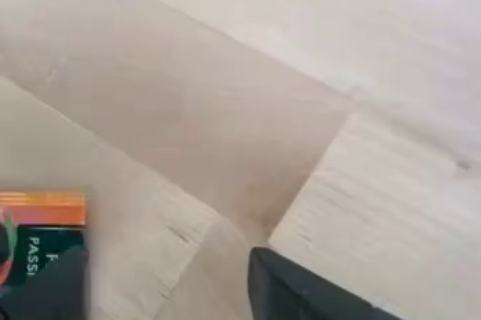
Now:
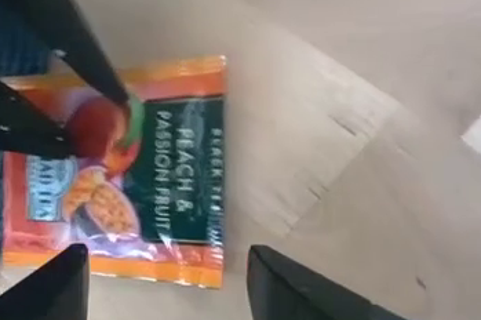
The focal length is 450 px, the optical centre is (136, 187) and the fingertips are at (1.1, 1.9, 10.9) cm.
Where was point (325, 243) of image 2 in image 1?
out of view
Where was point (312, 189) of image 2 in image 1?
[160, 291]
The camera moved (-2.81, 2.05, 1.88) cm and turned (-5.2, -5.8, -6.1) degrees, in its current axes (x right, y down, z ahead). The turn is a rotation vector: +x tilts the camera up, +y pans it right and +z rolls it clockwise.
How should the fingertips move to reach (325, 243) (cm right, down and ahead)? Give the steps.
In image 1: out of view, so can't triangulate
Depth by eye ≈ 11.8 cm
Right of the camera = (x - centre x) × depth / focal length = (325 - 136) × 11.8 / 450 = 5.0 cm
Down from the camera = (y - centre y) × depth / focal length = (243 - 187) × 11.8 / 450 = 1.5 cm
From the fingertips = (right, down, depth) - fingertips = (5.0, 1.5, 11.8) - (1.1, 1.9, 10.9) = (3.9, -0.4, 0.9) cm
Between the fingers? maybe
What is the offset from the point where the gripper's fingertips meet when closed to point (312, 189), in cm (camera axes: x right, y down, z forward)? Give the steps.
In image 1: (160, 291)
Lens distortion: small
Without the rotation = (160, 291) rotated by (5.2, 5.8, 6.1) degrees = (196, 254)
Parallax in x = 196 - 312 = -116 px
Pixels from centre = 196 - 136 = 60 px
Depth = (focal length × move right - pixels from centre × move ahead) / parallax = (450 × (-2.81) - 60 × 1.88) / (-116) = (-1264.5 - 112.8) / (-116) = -1377.3 / (-116) = 11.9 cm
Right of the camera = (x - centre x) × depth / focal length = (312 - 136) × 11.9 / 450 = 4.7 cm
Down from the camera = (y - centre y) × depth / focal length = (189 - 187) × 11.9 / 450 = 0.1 cm
From the fingertips = (right, down, depth) - fingertips = (4.7, 0.1, 11.9) - (1.1, 1.9, 10.9) = (3.6, -1.8, 1.0) cm
Between the fingers? maybe
